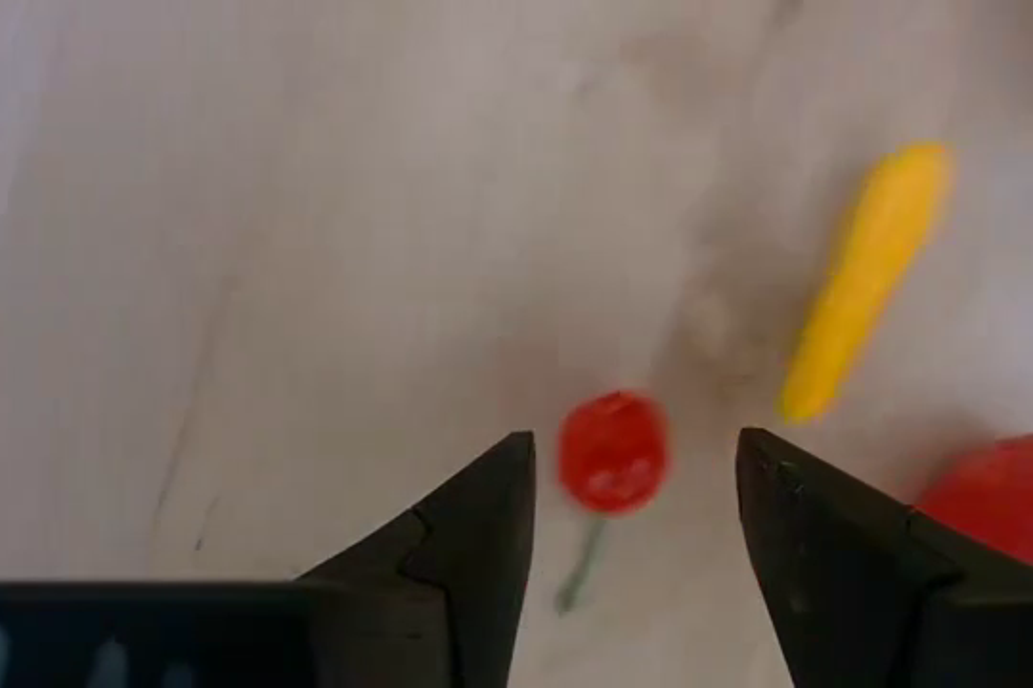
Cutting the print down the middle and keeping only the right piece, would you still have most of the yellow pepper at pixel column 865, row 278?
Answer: Yes.
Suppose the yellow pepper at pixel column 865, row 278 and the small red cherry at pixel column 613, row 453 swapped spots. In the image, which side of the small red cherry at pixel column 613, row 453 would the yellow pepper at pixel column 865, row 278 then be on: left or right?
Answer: Left.
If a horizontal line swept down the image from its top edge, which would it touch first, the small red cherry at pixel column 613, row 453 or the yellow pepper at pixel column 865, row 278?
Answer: The yellow pepper.
